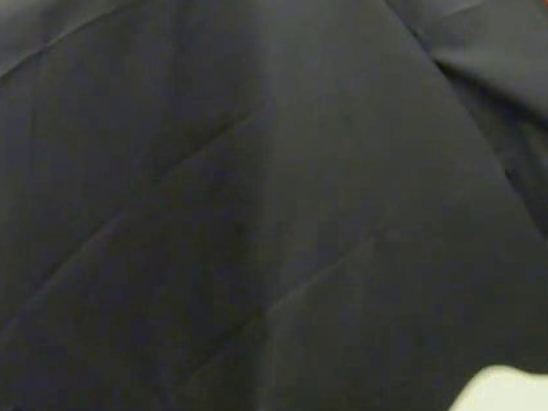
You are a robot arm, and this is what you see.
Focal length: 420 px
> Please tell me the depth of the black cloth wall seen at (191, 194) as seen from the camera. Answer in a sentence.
The black cloth wall seen at (191, 194) has a depth from the camera of 761 mm.
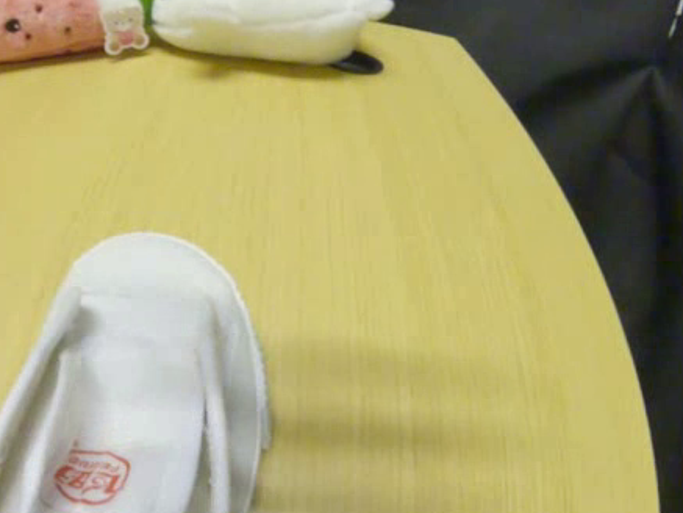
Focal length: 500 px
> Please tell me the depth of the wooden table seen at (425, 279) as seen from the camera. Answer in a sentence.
The wooden table seen at (425, 279) has a depth from the camera of 265 mm.
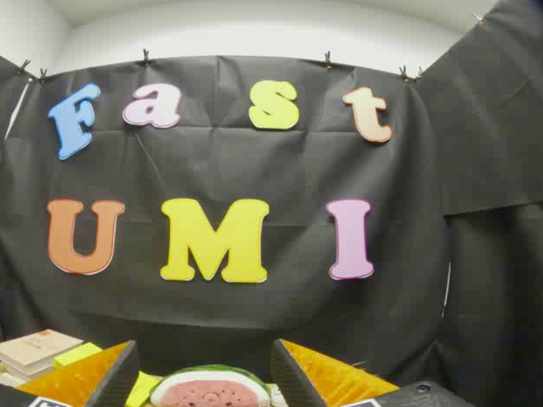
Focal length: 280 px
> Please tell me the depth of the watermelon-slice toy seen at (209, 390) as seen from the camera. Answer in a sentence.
The watermelon-slice toy seen at (209, 390) has a depth from the camera of 504 mm.
